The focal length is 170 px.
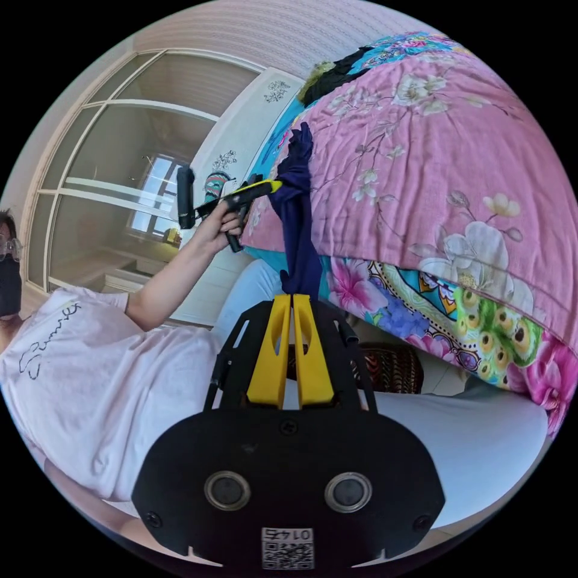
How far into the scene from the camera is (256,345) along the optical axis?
8.0cm

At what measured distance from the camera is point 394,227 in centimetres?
17.2

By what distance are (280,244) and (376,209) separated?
290 millimetres

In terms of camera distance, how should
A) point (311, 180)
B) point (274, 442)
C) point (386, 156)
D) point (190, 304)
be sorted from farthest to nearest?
point (190, 304) > point (311, 180) > point (386, 156) > point (274, 442)

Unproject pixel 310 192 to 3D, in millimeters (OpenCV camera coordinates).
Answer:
(51, -234, 345)

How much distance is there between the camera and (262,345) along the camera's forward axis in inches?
3.17

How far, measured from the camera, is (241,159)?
1033 millimetres

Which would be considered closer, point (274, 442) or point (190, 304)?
point (274, 442)

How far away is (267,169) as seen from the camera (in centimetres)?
80.3

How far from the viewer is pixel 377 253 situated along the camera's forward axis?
0.19 m

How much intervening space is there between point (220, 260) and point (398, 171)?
1.44 meters

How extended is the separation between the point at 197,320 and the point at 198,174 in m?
1.26

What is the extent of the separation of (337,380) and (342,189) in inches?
12.19

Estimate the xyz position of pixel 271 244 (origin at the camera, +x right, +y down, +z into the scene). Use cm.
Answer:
(-5.1, -15.6, 50.1)

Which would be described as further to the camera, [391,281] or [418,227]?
[391,281]

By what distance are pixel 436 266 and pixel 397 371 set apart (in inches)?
13.43

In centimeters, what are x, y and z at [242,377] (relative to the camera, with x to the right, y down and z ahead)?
(-1.9, 3.5, 6.5)

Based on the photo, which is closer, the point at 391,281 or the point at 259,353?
the point at 259,353

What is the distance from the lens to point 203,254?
0.32 meters

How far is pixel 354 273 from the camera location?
0.24 meters

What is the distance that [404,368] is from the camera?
382 millimetres

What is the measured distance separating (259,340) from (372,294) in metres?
0.20

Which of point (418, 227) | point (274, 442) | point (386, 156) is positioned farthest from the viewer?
point (386, 156)
